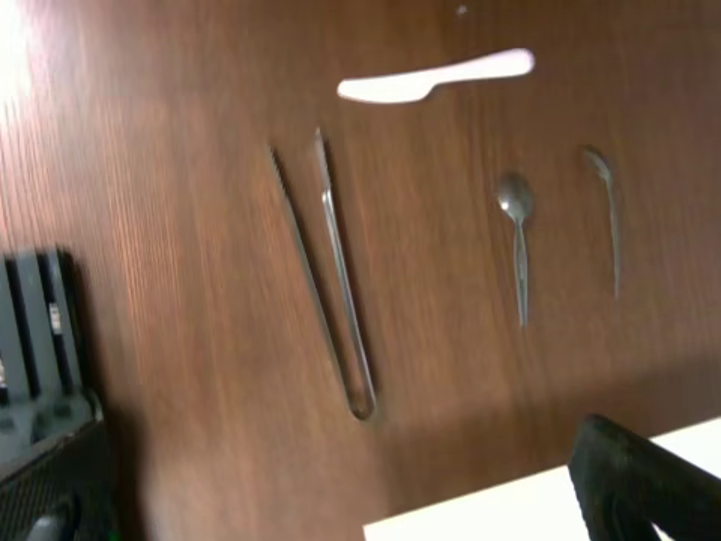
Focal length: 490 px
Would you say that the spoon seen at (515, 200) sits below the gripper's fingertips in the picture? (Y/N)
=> N.
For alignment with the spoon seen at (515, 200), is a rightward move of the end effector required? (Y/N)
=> Y
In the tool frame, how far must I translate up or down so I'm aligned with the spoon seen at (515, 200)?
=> Move the gripper 5.7cm down.
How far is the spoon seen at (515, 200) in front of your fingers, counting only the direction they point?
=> 33.2cm from the fingertips.
